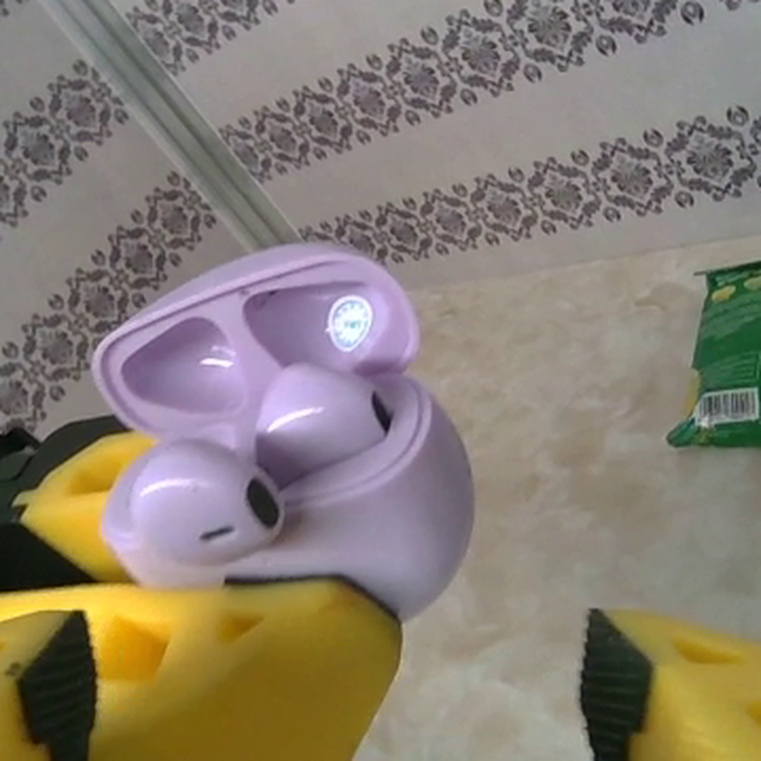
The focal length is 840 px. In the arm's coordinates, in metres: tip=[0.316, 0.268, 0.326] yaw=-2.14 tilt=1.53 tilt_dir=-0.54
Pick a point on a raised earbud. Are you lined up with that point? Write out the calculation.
Raised earbud: at (198, 509)
Going straight down, the gripper lands: below the picture
Error right in the picture ≈ -0.010 m
Error up in the picture ≈ 0.015 m
Picture right, in the arm's axes = (cos(yaw), sin(yaw)) = (cos(-2.14), sin(-2.14)) = (-0.539, -0.842)
Picture up, in the arm's axes = (-sin(yaw), cos(yaw)) = (0.842, -0.539)
Move = error right × picture right + error up × picture up = -0.010 × (-0.539, -0.842) + 0.015 × (0.842, -0.539) = (0.018, 0.000) m
New position = tip + move = (0.316, 0.268) + (0.018, 0.000) = (0.334, 0.268) m
Length of the move = √(0.018² + 0.000²) = 0.018 m
Lined up (within 0.02 m)? 0.018 < 0.02, so yes
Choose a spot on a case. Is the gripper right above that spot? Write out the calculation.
Case: at (388, 478)
Going straight down, the gripper lands: below the picture
Error right in the picture ≈ 0.012 m
Error up in the picture ≈ 0.014 m
Picture right, in the arm's axes = (cos(yaw), sin(yaw)) = (cos(-2.14), sin(-2.14)) = (-0.539, -0.842)
Picture up, in the arm's axes = (-sin(yaw), cos(yaw)) = (0.842, -0.539)
Move = error right × picture right + error up × picture up = 0.012 × (-0.539, -0.842) + 0.014 × (0.842, -0.539) = (0.005, -0.018) m
New position = tip + move = (0.316, 0.268) + (0.005, -0.018) = (0.321, 0.250) m
Length of the move = √(0.005² + (-0.018)²) = 0.019 m
Lined up (within 0.02 m)? 0.019 < 0.02, so yes
